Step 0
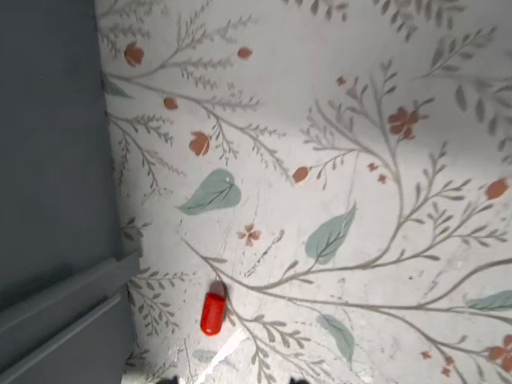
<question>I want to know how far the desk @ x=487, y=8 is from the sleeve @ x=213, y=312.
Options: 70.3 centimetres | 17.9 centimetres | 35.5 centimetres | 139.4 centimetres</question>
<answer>17.9 centimetres</answer>
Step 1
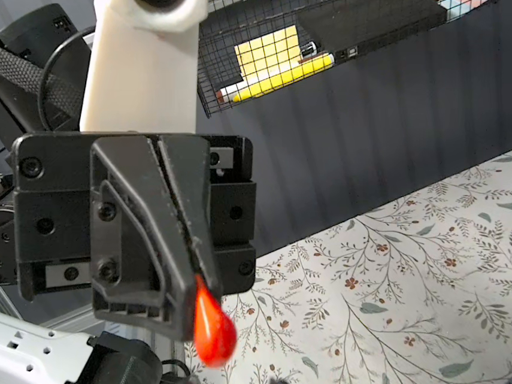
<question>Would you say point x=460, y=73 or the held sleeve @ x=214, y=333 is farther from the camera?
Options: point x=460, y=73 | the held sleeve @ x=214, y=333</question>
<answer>point x=460, y=73</answer>
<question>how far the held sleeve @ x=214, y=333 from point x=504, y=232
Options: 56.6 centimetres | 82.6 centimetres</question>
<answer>56.6 centimetres</answer>
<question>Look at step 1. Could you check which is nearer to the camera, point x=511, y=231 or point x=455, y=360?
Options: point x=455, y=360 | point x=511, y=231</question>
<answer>point x=455, y=360</answer>
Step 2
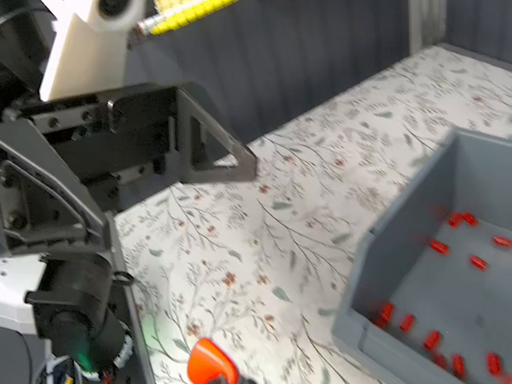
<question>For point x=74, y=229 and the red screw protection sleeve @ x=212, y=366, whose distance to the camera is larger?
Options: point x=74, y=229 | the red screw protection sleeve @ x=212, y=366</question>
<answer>point x=74, y=229</answer>
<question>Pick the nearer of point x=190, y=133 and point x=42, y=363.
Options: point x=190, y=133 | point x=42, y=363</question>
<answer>point x=190, y=133</answer>
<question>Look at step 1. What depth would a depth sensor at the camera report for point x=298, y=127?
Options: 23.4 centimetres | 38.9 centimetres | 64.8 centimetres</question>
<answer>64.8 centimetres</answer>
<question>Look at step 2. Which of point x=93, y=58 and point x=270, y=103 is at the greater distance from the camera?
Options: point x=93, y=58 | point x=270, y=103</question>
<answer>point x=270, y=103</answer>
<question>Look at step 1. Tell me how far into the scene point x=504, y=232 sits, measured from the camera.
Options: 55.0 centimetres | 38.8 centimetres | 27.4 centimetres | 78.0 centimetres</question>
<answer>55.0 centimetres</answer>
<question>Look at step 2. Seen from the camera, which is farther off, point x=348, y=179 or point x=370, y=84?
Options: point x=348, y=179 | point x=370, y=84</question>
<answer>point x=370, y=84</answer>
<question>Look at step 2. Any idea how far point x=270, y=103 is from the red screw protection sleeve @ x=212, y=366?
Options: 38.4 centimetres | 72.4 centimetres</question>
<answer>72.4 centimetres</answer>
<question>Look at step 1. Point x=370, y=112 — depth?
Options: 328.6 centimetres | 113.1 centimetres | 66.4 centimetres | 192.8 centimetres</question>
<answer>66.4 centimetres</answer>
